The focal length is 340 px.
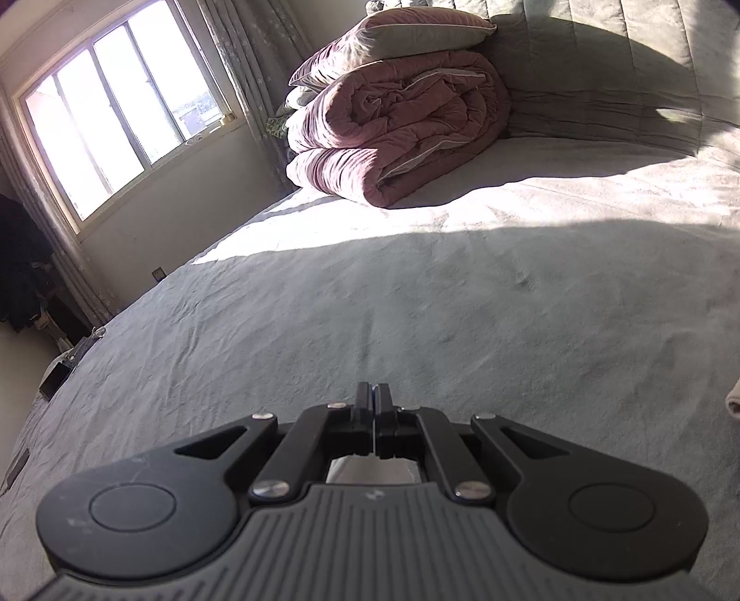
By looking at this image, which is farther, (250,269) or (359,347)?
(250,269)

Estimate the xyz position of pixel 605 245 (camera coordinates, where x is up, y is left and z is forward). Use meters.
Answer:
(0.073, -0.272, 0.331)

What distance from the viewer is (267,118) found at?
69.71 inches

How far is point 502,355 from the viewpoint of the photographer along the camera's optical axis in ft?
0.951

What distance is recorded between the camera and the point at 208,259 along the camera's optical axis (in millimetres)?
1016

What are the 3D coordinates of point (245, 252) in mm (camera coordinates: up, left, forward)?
(149, 340, 875)

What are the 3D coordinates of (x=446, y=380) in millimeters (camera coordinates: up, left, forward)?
(-64, -65, 296)

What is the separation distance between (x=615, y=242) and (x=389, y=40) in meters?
0.598

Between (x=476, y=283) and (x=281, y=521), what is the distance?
36.8cm

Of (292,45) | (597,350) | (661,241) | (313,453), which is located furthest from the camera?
(292,45)

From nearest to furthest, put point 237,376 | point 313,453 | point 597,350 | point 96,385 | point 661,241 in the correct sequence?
point 313,453, point 597,350, point 661,241, point 237,376, point 96,385

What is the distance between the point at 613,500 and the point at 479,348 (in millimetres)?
269

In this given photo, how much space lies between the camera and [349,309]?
448 millimetres

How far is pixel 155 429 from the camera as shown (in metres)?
0.408

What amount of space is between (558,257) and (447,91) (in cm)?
54.2

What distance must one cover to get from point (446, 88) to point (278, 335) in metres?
0.651

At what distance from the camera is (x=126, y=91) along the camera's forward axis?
1.520 m

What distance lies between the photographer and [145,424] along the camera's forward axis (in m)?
0.429

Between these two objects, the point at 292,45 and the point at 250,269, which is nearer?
the point at 250,269

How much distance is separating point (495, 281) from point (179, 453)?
0.361 meters

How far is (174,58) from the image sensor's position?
1.575 m

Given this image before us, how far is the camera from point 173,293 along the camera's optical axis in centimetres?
91.3

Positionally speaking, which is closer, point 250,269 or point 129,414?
point 129,414
